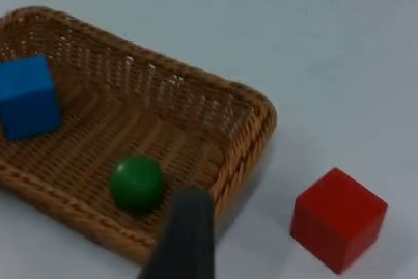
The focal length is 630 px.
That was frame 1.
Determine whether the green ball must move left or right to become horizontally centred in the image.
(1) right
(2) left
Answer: (1)
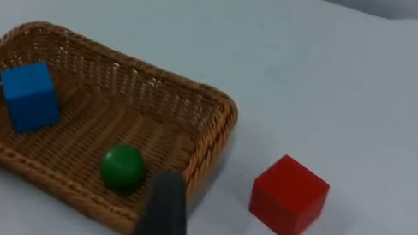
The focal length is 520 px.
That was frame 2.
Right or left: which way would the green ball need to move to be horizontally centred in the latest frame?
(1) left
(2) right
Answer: (2)
